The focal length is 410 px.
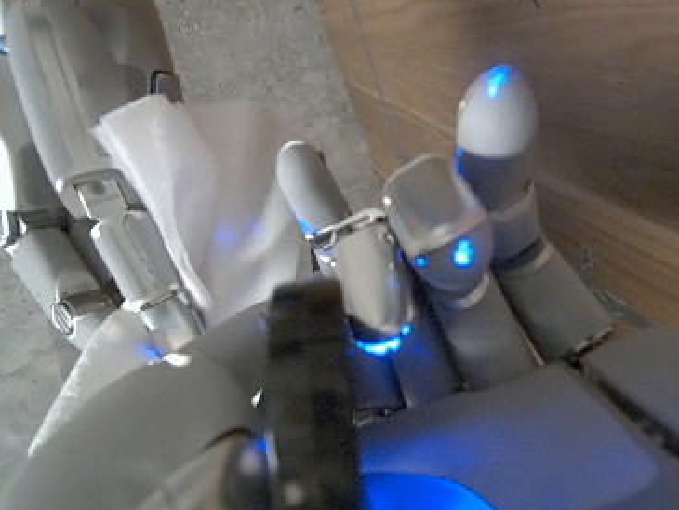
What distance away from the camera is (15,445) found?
97.2 cm

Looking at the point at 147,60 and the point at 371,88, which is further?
the point at 371,88

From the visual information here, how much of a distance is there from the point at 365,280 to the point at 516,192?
0.04 meters

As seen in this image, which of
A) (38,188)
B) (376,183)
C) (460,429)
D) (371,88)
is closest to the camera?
(460,429)

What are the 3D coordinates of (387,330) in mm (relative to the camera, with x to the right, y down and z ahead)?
(9, 13, 74)

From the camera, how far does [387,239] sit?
0.265 ft

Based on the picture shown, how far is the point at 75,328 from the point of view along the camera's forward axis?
178mm

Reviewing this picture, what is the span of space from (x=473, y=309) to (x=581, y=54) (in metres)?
0.21

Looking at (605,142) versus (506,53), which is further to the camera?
(506,53)

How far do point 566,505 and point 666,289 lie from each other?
0.25m

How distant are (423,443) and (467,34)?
0.34 m

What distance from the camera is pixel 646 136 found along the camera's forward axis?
0.687 ft

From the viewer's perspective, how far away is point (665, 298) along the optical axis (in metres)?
0.24

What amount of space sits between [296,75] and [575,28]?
25.83 inches

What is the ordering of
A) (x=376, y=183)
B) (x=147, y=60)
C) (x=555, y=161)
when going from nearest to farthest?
(x=147, y=60), (x=555, y=161), (x=376, y=183)

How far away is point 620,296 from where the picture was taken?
280 millimetres

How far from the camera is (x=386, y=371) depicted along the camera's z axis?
9.4 centimetres

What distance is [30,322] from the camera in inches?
34.57

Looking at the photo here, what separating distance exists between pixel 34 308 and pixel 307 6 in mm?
744

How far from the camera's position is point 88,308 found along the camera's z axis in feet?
0.59

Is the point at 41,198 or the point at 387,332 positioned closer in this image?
the point at 387,332

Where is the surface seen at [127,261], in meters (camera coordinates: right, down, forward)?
(-0.071, 0.003, 0.148)

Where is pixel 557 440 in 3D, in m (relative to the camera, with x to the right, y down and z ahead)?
(0.032, 0.025, 0.056)
